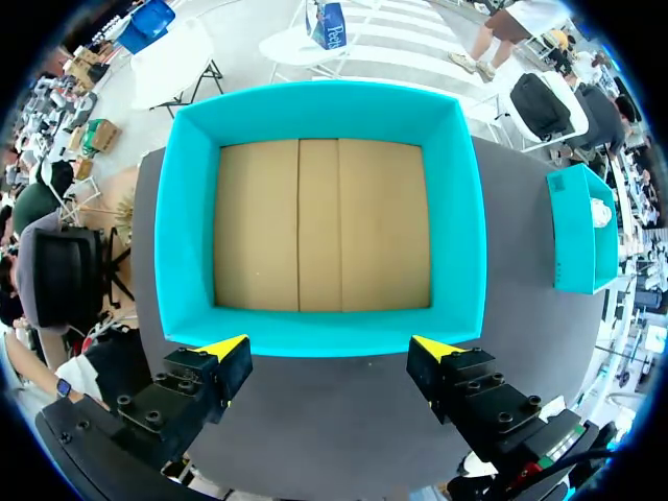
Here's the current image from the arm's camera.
camera to the point at [384, 221] distance pls
I need it in mm.
=> Somewhere near 334 mm.
If you stretched a string from the point at [381, 220] straight to the point at [256, 103], how long would it be? I need it in mm.
=> It comes to 249 mm.
In this picture, how far from the camera is the point at [357, 135]? I need it in mm.
=> Roughly 317 mm from the viewpoint.
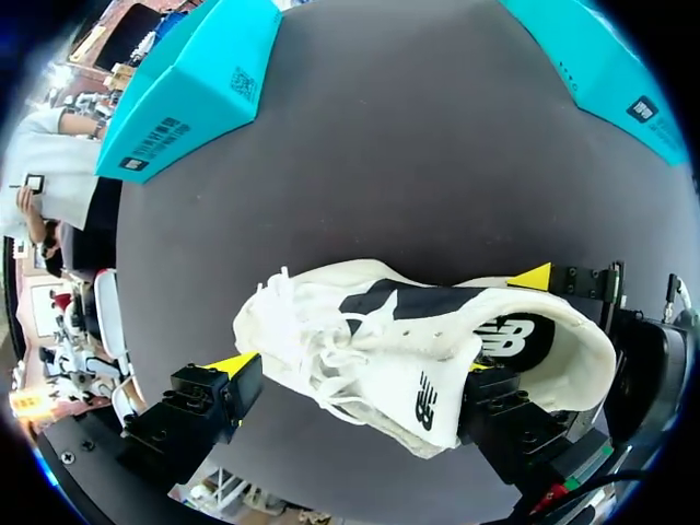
camera to the point at [165, 266] distance pls
I need it in mm.
=> Somewhere near 305 mm.
If you stretched a string from the point at [238, 349] straight to the point at [371, 120], how long would it be? I need it in mm.
=> It comes to 249 mm.
In this picture, how far from the camera is the point at [238, 349]? I need it in mm.
=> Roughly 182 mm from the viewpoint.
